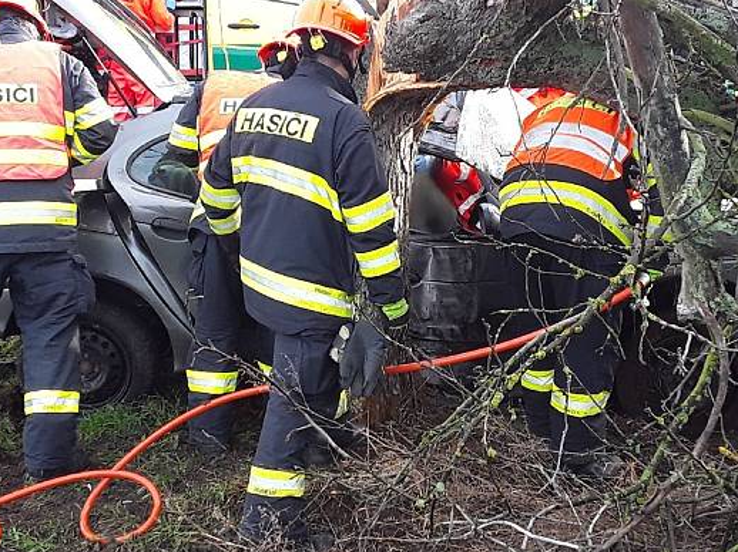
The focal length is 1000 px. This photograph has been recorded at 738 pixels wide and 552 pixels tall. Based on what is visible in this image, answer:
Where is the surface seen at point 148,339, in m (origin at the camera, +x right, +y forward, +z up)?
(-1.01, 4.59, -0.29)

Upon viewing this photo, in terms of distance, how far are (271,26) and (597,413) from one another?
5429 mm

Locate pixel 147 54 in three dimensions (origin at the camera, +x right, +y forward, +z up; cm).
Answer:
(-125, 566, 125)

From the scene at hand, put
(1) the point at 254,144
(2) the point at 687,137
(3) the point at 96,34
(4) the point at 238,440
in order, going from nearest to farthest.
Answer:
1. (2) the point at 687,137
2. (1) the point at 254,144
3. (4) the point at 238,440
4. (3) the point at 96,34

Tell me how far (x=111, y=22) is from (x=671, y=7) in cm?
406

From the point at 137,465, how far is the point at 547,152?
211 cm

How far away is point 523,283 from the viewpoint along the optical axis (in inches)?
165

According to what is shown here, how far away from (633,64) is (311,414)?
1.55m

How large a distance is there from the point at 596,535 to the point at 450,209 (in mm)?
2450

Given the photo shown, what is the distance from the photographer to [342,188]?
3321mm

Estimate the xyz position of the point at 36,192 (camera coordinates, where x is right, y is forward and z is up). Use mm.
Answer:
(-1301, 3900, 326)

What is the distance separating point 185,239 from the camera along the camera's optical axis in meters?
4.37

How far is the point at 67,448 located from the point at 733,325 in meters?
2.75

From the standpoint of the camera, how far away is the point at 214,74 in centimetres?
430

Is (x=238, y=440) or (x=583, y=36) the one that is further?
(x=238, y=440)

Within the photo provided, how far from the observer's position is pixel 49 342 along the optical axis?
3947 mm

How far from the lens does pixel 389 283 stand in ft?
11.2

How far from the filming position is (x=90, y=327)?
4.50m

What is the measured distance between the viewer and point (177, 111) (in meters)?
4.64

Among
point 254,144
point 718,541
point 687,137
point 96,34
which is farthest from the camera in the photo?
point 96,34

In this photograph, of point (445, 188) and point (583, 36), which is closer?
point (583, 36)

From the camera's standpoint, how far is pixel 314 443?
3896 mm

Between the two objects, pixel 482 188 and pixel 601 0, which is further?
pixel 482 188
